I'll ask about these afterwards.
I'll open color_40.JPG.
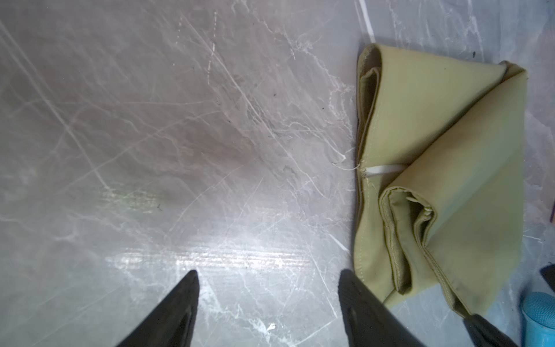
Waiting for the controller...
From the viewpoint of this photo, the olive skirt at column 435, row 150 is 18.8 centimeters away.
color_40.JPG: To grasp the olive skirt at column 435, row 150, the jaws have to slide right.
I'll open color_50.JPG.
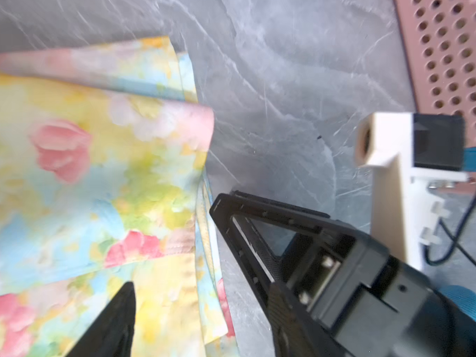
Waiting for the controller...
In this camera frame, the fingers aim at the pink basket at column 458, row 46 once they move up.
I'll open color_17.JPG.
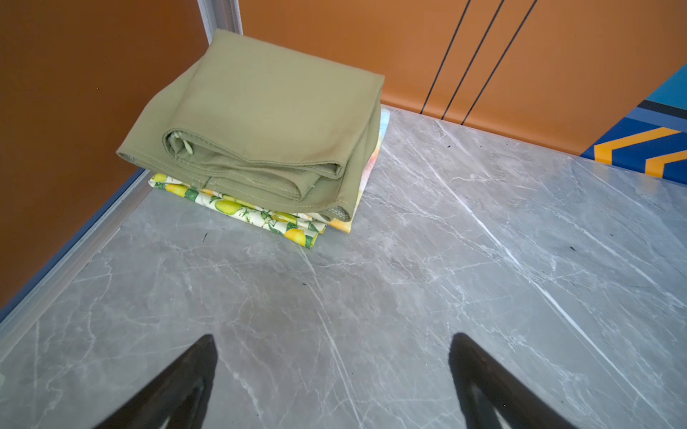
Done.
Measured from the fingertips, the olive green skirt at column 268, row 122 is 19.9 centimeters away.
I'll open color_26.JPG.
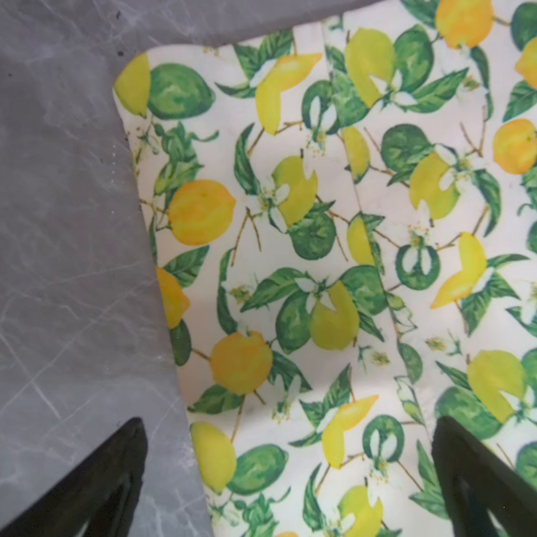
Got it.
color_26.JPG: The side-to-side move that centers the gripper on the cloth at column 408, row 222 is 4.9 centimeters right.
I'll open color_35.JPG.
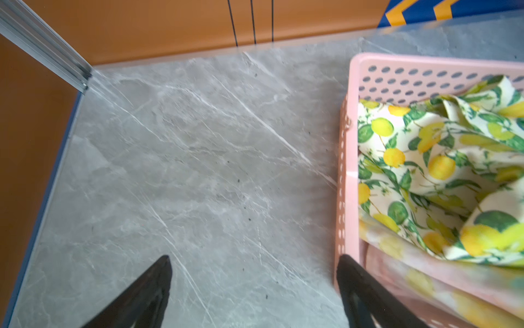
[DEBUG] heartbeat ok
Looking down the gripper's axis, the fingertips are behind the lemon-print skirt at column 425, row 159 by 12.4 centimeters.
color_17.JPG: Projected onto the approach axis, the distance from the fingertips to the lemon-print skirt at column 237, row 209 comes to 14.6 centimeters.
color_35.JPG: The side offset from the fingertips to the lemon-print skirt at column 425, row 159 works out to 19.2 centimeters right.
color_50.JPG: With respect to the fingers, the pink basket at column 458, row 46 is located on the right.
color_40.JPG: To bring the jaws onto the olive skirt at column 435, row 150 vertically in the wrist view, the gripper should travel 1.9 centimeters up.
